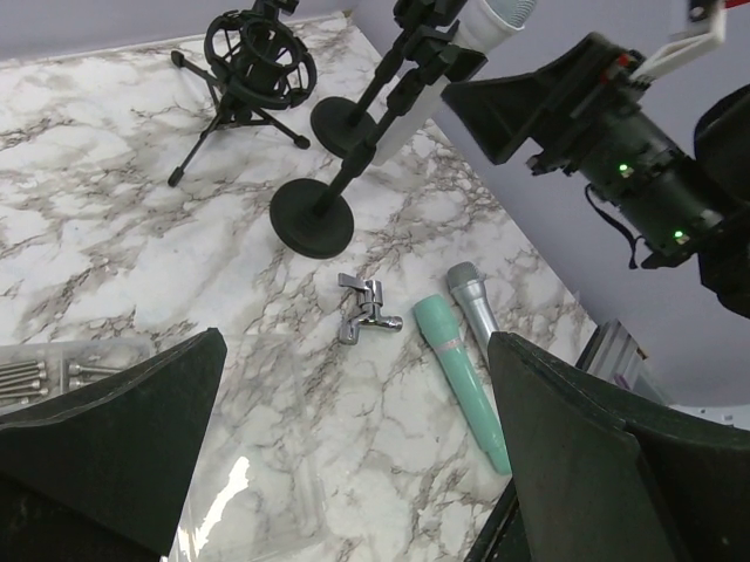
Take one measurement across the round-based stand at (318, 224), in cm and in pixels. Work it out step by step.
Actual size: about 10.7 cm
Opposite edges: (279, 191), (346, 248)
Size in the image = sqrt((346 - 279)^2 + (248 - 191)^2) = 88 px
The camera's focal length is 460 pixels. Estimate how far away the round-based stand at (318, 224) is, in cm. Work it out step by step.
Distance = focal length * actual size / size in the image = 460 * 10.7 / 88 = 55.9 cm
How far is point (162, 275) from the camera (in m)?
0.458
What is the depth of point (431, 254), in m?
0.668
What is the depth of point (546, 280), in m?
0.786
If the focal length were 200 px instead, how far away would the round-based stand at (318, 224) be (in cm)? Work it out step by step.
Distance = focal length * actual size / size in the image = 200 * 10.7 / 88 = 24.3 cm
